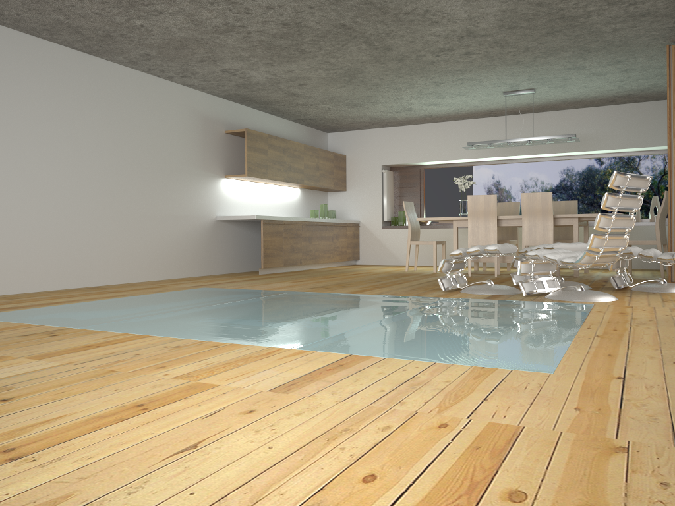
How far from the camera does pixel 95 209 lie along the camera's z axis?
621cm

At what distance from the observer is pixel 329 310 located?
4.02 meters

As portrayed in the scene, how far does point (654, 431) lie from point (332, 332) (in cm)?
181

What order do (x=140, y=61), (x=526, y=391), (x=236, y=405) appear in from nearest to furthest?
(x=236, y=405), (x=526, y=391), (x=140, y=61)

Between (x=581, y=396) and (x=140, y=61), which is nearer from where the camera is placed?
(x=581, y=396)

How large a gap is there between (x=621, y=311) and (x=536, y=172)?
616 cm

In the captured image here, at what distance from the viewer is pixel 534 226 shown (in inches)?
275

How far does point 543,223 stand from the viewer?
694 centimetres

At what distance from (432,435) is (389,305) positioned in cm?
282

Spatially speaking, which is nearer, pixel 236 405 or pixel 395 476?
pixel 395 476

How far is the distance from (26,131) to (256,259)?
3.98 metres

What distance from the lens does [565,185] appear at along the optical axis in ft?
31.0

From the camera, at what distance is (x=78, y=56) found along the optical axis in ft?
19.8

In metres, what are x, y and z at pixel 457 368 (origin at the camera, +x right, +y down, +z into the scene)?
(0.46, 0.51, 2.24)

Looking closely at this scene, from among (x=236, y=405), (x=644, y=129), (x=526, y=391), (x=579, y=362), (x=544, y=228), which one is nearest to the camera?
(x=236, y=405)

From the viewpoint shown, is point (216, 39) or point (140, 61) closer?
point (216, 39)

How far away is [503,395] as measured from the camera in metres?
1.86

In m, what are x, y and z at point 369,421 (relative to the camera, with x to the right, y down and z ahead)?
(0.09, 0.51, 1.60)

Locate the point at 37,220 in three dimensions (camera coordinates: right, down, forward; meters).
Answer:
(-2.88, -0.14, 5.61)

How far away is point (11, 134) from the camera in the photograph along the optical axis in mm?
5380

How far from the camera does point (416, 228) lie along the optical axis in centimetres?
854

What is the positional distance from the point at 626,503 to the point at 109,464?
3.54ft

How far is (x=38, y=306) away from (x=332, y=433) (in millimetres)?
3682
